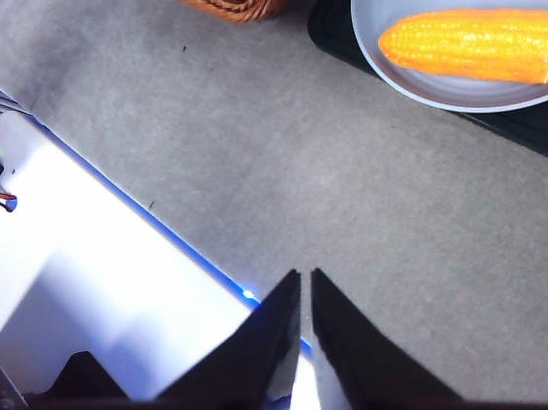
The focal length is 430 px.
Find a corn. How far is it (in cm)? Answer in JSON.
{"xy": [513, 45], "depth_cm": 27.2}
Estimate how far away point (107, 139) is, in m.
0.46
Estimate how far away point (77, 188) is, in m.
0.46
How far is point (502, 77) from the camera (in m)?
0.29
